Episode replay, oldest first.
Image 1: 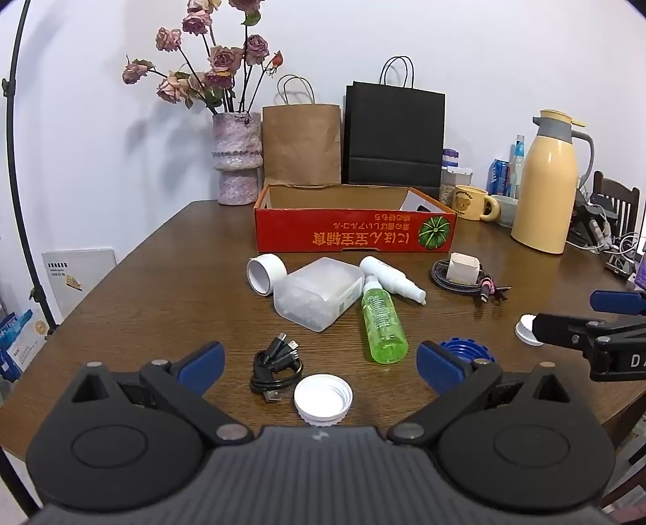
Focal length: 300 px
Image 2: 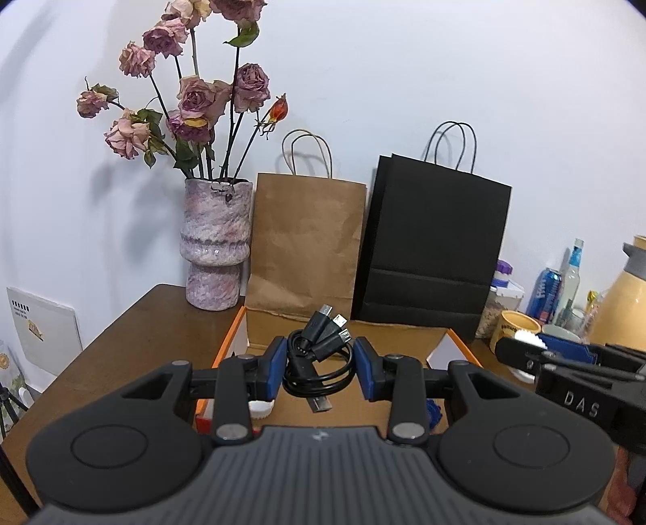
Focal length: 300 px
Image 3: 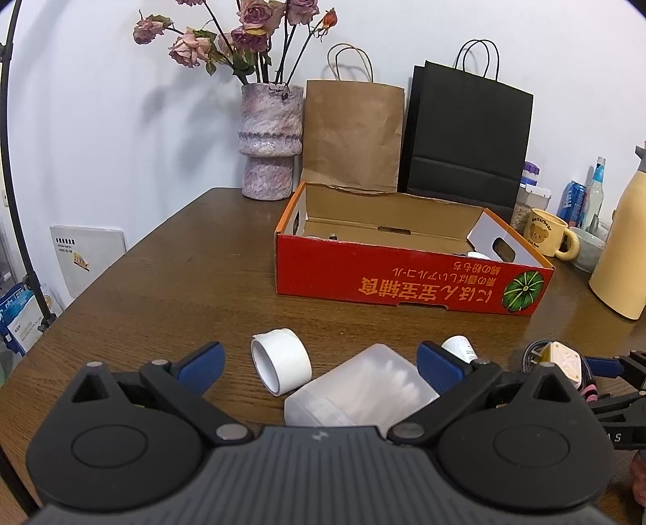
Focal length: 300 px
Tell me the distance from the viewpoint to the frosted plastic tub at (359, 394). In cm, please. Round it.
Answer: Maybe 17 cm.
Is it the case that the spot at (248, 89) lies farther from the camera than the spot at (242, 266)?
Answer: yes
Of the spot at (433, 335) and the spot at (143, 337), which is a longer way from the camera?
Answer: That would be the spot at (433, 335).
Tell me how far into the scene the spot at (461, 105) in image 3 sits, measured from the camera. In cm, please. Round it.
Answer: About 47 cm from the camera.
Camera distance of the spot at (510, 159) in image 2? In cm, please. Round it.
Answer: Approximately 56 cm.
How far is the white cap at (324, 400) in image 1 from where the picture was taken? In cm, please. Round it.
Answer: I'd say 20 cm.
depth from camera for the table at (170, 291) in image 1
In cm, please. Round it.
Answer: It's 35 cm away.
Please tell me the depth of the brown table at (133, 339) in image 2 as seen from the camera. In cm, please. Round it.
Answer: Approximately 40 cm.
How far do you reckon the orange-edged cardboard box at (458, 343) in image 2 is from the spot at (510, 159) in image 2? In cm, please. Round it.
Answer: About 45 cm apart.
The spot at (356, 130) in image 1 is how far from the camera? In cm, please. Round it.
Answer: Its depth is about 68 cm.
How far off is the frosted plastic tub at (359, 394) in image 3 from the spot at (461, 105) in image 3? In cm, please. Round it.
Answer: About 55 cm apart.
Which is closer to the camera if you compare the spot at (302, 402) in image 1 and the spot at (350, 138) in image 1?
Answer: The spot at (302, 402) in image 1, I think.
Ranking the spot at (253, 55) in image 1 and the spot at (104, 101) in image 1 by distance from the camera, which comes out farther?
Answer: The spot at (104, 101) in image 1.
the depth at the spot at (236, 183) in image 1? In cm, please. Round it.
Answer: About 72 cm from the camera.
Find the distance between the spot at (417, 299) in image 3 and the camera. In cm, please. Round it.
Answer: It's 31 cm away.
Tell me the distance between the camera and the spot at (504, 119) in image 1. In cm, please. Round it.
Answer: Looks like 77 cm.
